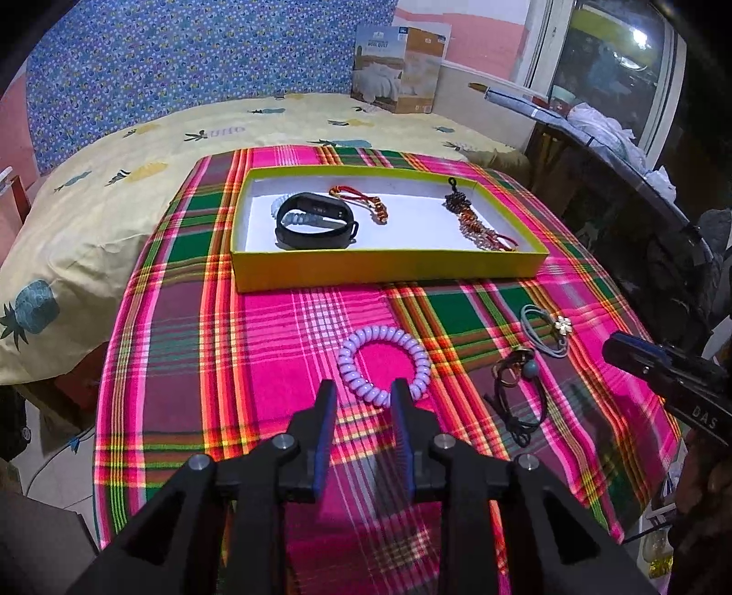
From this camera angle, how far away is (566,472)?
4.88 inches

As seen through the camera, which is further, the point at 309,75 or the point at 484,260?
the point at 309,75

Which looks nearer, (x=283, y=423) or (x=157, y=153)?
(x=283, y=423)

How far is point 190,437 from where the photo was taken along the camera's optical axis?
0.371 ft

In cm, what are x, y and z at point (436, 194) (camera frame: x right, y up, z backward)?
(9.3, 14.9, -31.9)

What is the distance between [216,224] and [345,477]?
0.228 m

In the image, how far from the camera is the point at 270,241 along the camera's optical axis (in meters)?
0.215

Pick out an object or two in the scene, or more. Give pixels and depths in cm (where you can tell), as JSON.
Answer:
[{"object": "yellow tray", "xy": [389, 270], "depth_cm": 19.4}, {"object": "black wristband", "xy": [316, 222], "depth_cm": 23.9}, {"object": "dark beaded strand", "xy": [476, 220]}, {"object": "red-and-orange cord bracelet", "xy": [362, 202]}]

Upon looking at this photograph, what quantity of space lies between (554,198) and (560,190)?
5.2 centimetres

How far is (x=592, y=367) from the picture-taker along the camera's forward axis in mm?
187

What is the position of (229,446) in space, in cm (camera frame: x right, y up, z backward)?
(-6.5, -6.5, -11.7)

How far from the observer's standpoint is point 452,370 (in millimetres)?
167

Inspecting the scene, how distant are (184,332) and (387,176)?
0.259 metres

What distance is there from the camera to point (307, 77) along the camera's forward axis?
1.074 meters

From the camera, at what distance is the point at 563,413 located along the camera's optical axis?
6.08 inches

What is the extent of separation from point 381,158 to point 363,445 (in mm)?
405

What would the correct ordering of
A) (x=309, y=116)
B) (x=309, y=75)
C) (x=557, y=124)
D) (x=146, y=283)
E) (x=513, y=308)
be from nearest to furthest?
(x=146, y=283), (x=513, y=308), (x=557, y=124), (x=309, y=116), (x=309, y=75)

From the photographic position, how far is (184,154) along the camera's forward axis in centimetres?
52.2
